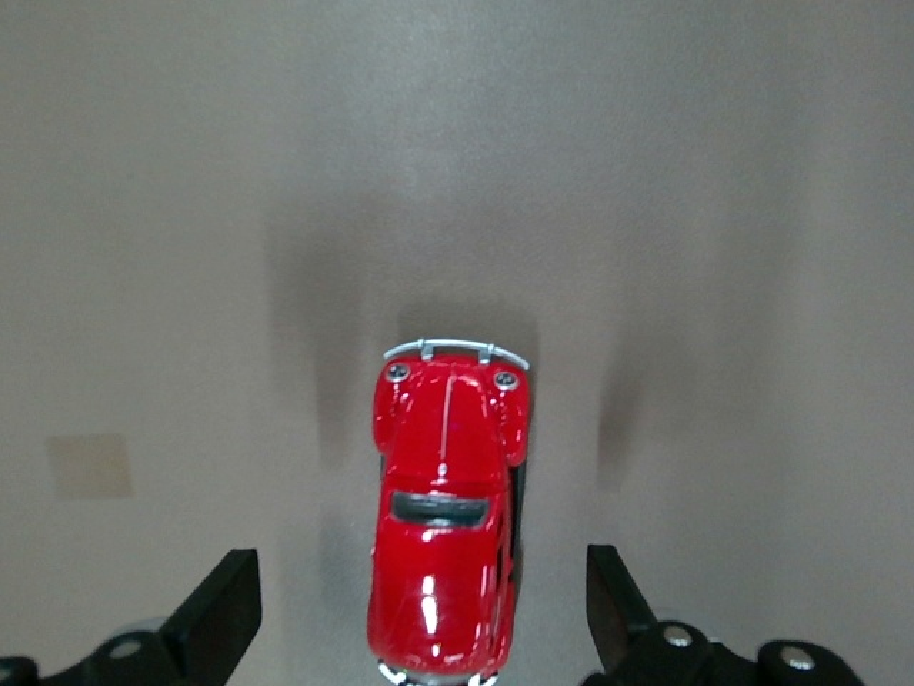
fingertip line-up move for the toy at (452,408) ... 8 mm right, then 48 mm up
